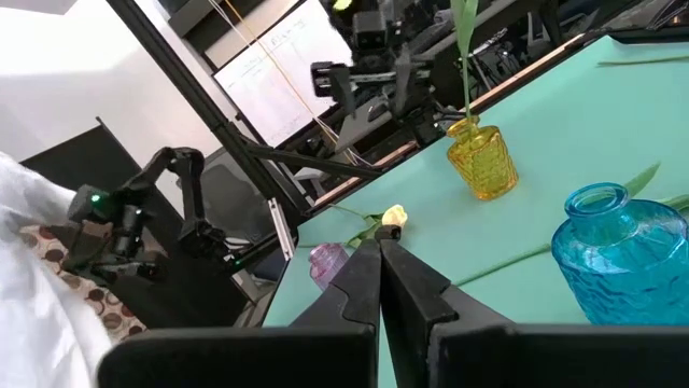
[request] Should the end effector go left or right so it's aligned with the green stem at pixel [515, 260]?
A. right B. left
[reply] A
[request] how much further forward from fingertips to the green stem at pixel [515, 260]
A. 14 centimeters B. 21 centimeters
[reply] B
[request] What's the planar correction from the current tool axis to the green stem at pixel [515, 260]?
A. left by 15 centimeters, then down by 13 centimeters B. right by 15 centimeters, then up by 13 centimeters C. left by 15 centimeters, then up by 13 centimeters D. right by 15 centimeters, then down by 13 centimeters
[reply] D
